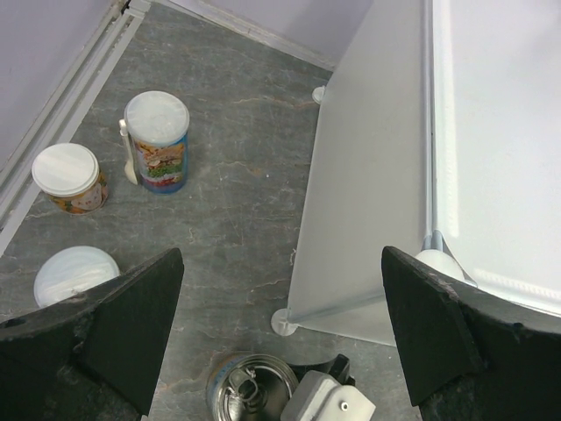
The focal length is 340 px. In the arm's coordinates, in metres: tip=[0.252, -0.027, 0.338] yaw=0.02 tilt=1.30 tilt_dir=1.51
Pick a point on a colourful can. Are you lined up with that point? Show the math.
Colourful can: pixel (156, 116)
Spot straight below the gripper: (212, 324)
Offset right in the picture ≈ -0.088 m
Offset up in the picture ≈ 0.198 m
Picture right, in the arm's axes = (cos(yaw), sin(yaw)) = (cos(0.02), sin(0.02)) = (1.000, 0.020)
Picture up, in the arm's axes = (-sin(yaw), cos(yaw)) = (-0.020, 1.000)
Move = offset right × picture right + offset up × picture up = -0.088 × (1.000, 0.020) + 0.198 × (-0.020, 1.000) = (-0.092, 0.196) m
New position = tip + move = (0.252, -0.027) + (-0.092, 0.196) = (0.160, 0.169) m
Distance to move = √((-0.092)² + 0.196²) = 0.217 m
Lined up (within 0.02 m)? 0.217 ≥ 0.02, so no
